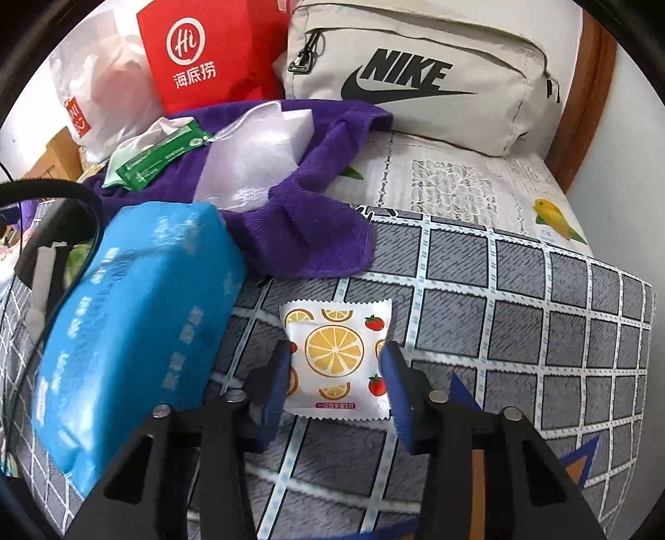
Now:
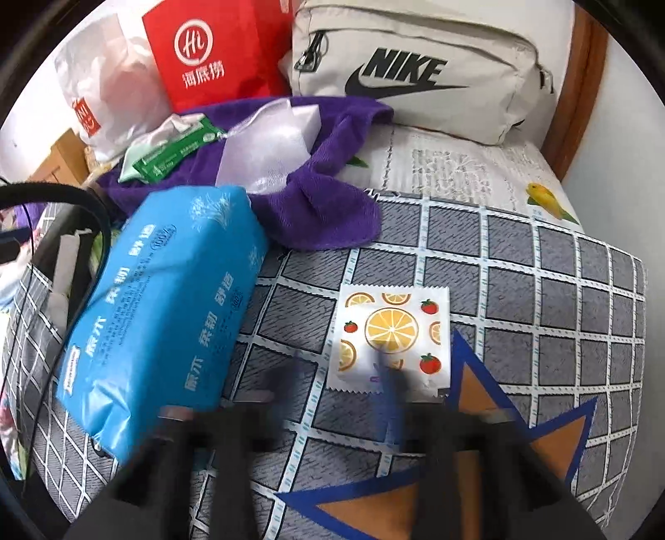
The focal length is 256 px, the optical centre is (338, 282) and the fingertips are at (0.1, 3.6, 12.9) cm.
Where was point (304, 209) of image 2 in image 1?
[287, 231]
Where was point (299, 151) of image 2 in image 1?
[287, 161]
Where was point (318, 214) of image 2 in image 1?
[303, 236]
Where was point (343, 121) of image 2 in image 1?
[336, 128]
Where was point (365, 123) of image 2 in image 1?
[362, 130]
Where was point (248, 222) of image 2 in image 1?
[221, 245]
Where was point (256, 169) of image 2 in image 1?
[239, 179]
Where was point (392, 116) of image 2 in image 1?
[391, 122]
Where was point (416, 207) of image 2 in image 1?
[416, 229]
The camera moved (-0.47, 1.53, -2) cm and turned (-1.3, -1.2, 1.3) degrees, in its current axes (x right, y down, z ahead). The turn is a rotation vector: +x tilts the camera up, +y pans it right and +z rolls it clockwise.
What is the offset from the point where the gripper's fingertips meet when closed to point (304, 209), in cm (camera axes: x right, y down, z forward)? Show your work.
Match in image 1: (287, 231)
Lens distortion: small
Corrected for the turn = (287, 231) rotated by (1.3, 1.2, -1.3) degrees = (291, 226)
Shift in y = 226 − 209 = 17 px
Pixels from centre = 226 − 282 = -56 px
Depth = (focal length × move down − pixels from centre × move ahead) ÷ shift = (256 × 1.53 − (-56) × (-2)) ÷ 17 = (391.68 − 112) ÷ 17 = 279.68 ÷ 17 = 16.5 cm
Right of the camera = (x − centre x) × depth ÷ focal length = (304 − 338) × 16.5 ÷ 256 = -2.2 cm
Down from the camera = (y − centre y) × depth ÷ focal length = (209 − 282) × 16.5 ÷ 256 = -4.7 cm
From the fingertips = (right, down, depth) − fingertips = (-2.2, -4.7, 16.5) − (0.1, 3.6, 12.9) = (-2.3, -8.3, 3.6) cm
Would closing now pinch that exact spot? no
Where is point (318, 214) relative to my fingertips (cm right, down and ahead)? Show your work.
Match in image 1: (303, 236)
Lens distortion: small
Corrected for the turn = (303, 236) rotated by (1.3, 1.2, -1.3) degrees = (307, 231)
Shift in y = 231 − 214 = 17 px
Pixels from centre = 231 − 282 = -51 px
Depth = (focal length × move down − pixels from centre × move ahead) ÷ shift = (256 × 1.53 − (-51) × (-2)) ÷ 17 = (391.68 − 102) ÷ 17 = 289.68 ÷ 17 = 17.0 cm
Right of the camera ≈ -1.3 cm
Down from the camera ≈ -4.7 cm
From the fingertips = (right, down, depth) − fingertips = (-1.3, -4.7, 17.0) − (0.1, 3.6, 12.9) = (-1.4, -8.3, 4.1) cm
Would closing now pinch that exact spot? no
